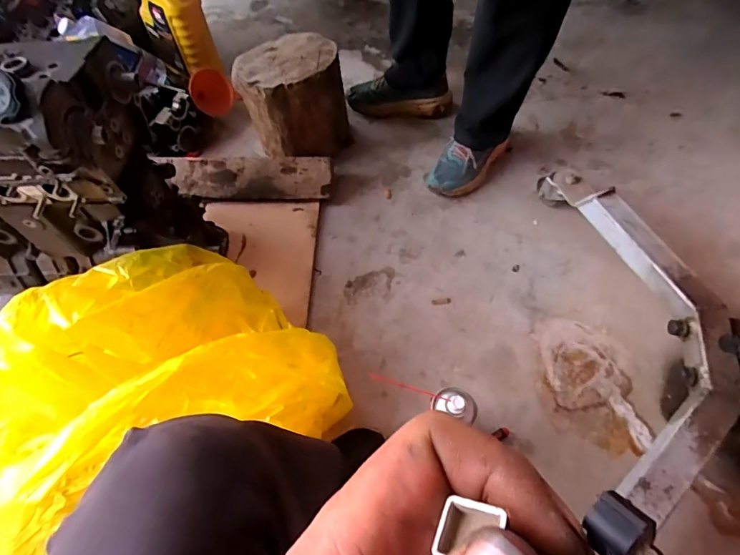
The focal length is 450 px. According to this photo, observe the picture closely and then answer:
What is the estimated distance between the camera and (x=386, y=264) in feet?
3.054

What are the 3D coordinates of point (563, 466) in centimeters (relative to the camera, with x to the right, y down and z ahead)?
(30.9, 30.2, 72.0)

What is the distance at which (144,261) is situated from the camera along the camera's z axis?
0.673m

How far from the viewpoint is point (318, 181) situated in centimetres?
101.0

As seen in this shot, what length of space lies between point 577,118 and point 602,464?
84.0cm

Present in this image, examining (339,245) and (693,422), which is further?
(339,245)

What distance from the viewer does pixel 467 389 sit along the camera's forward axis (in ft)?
2.568

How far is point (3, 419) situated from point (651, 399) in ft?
3.210

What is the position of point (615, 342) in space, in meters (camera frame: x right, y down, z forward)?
(0.445, 0.117, 0.817)

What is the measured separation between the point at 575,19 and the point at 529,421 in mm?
1285

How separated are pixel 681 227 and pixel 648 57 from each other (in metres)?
0.632

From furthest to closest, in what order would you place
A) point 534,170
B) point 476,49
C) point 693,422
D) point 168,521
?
point 534,170
point 476,49
point 693,422
point 168,521

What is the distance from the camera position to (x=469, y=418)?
0.603m

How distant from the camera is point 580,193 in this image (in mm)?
901

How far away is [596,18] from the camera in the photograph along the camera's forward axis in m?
1.405

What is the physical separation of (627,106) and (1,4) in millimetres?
1740

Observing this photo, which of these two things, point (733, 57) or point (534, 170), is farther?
point (733, 57)

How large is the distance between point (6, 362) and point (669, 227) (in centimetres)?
122.6

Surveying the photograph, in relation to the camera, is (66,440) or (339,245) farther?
(339,245)

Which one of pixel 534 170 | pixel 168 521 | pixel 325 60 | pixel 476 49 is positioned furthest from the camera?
pixel 534 170

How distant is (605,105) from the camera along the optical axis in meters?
1.171

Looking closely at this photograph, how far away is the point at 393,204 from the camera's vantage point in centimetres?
100.8

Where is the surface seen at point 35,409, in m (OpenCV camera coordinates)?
(-0.451, 0.178, 0.608)
